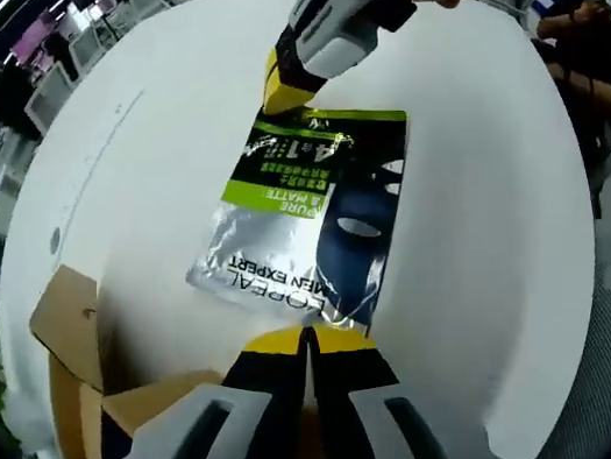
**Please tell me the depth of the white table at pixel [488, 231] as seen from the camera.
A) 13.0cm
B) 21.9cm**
A

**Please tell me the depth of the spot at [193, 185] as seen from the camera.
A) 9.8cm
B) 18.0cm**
B

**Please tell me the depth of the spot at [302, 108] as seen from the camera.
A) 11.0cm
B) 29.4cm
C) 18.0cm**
C

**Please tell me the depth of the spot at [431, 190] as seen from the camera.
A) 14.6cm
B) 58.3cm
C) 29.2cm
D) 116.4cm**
A

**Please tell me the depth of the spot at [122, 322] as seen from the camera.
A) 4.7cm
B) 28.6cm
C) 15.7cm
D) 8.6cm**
C

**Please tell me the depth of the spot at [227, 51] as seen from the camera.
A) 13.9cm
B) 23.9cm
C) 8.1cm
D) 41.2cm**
B

